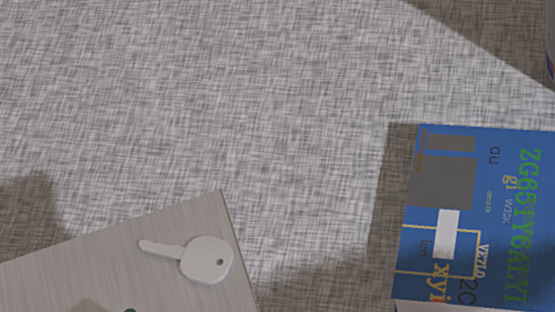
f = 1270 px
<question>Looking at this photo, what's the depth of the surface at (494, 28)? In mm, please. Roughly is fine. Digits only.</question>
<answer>928</answer>
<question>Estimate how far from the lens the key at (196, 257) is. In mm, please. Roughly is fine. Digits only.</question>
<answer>675</answer>
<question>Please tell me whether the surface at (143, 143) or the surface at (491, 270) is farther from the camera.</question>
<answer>surface at (143, 143)</answer>
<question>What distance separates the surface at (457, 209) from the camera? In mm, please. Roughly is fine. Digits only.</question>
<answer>823</answer>
